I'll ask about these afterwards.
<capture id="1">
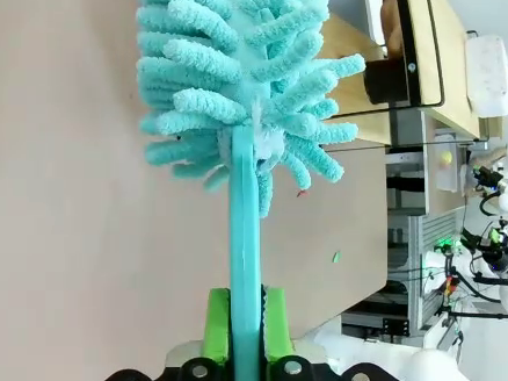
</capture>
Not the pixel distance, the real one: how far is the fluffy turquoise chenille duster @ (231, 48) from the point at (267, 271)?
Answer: The distance is about 63.9 cm.
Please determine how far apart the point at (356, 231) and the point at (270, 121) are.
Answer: Best guess: 94.6 cm.
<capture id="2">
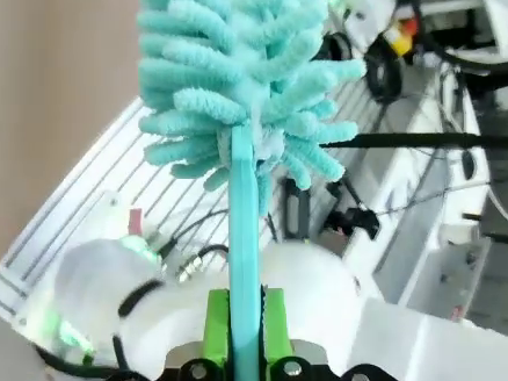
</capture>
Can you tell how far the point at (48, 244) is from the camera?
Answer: Roughly 52.3 cm.
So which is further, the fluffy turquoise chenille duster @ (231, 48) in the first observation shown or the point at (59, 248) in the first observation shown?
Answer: The point at (59, 248) in the first observation shown, I'd say.
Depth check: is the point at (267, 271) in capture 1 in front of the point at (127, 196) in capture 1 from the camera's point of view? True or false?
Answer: False
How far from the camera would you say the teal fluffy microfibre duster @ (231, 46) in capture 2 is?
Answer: It's about 12.6 cm away.
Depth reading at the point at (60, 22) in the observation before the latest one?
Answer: 43.8 cm, roughly.
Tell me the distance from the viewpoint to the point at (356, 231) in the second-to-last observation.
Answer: Looks like 103.7 cm.
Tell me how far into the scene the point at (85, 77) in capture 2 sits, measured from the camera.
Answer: Approximately 40.6 cm.
